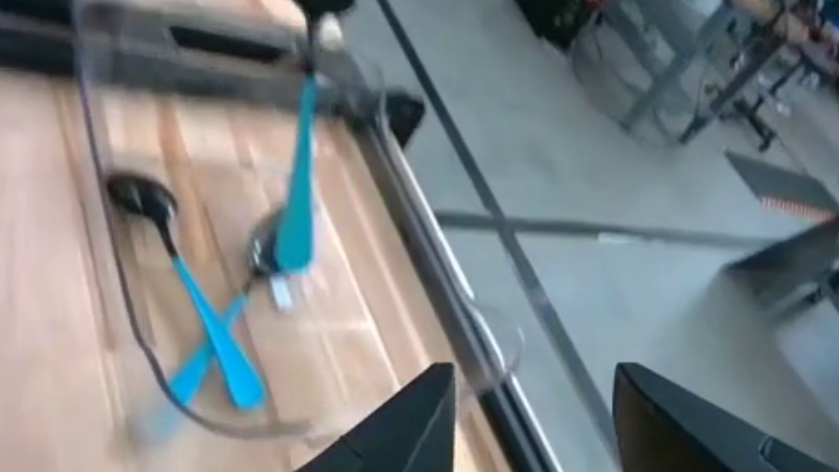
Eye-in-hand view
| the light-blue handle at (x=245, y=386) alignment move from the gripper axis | 141mm to the left and 102mm down |
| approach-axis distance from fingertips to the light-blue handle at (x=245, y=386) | 180mm |
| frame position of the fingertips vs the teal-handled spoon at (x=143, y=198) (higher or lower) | lower |
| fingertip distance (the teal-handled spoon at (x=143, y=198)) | 321mm |
